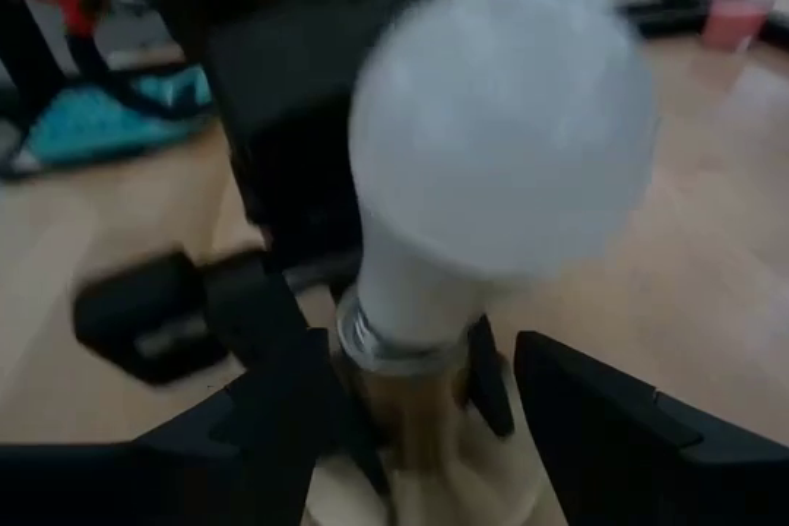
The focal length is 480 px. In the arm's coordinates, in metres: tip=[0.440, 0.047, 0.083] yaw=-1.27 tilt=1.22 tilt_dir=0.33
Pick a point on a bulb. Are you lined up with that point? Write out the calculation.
Bulb: at (503, 123)
Where the gripper would land, going straight down: (421, 345)
Error right in the image: about 0.015 m
Error up in the image: about 0.002 m
Image right, in the arm's axes = (cos(yaw), sin(yaw)) = (cos(-1.27), sin(-1.27)) = (0.296, -0.955)
Image up, in the arm's axes = (-sin(yaw), cos(yaw)) = (0.955, 0.296)
Move = error right * image right + error up * image up = 0.015 * (0.296, -0.955) + 0.002 * (0.955, 0.296) = (0.006, -0.014) m
New position = tip + move = (0.440, 0.047) + (0.006, -0.014) = (0.446, 0.033) m
Length of the move = sqrt(0.006^2 + (-0.014)^2) = 0.015 m
Lined up (within 0.02 m)? 0.015 < 0.02, so yes
